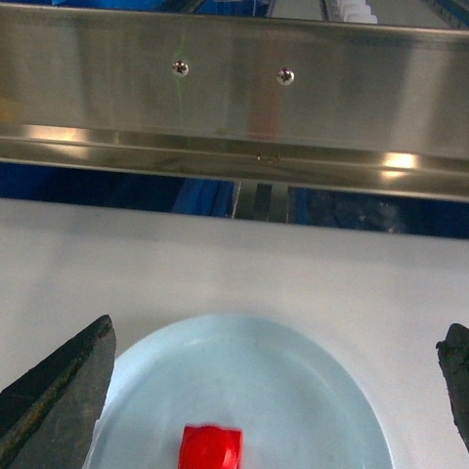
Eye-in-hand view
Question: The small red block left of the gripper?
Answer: Yes

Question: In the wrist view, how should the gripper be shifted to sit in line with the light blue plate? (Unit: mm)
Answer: 11 mm left / 124 mm down

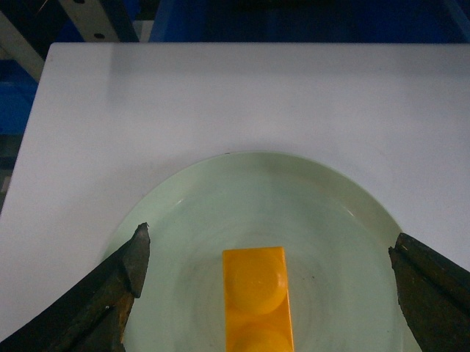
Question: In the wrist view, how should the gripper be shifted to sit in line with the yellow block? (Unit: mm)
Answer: 1 mm left / 53 mm down

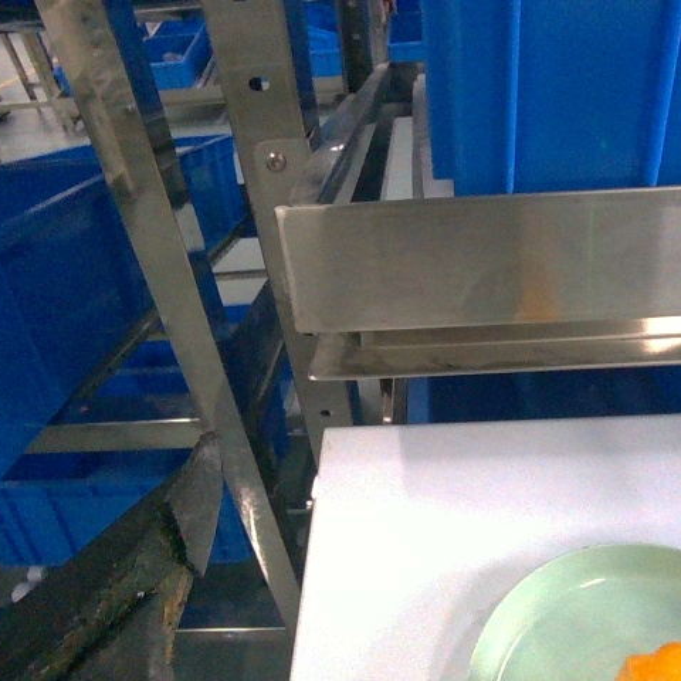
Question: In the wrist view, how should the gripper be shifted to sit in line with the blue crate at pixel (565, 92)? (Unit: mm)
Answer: 65 mm right / 42 mm up

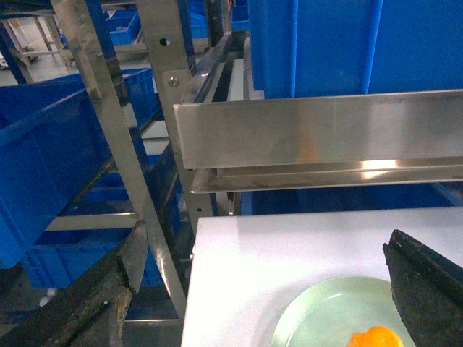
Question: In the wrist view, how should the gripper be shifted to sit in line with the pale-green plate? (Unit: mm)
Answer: 96 mm right / 185 mm down

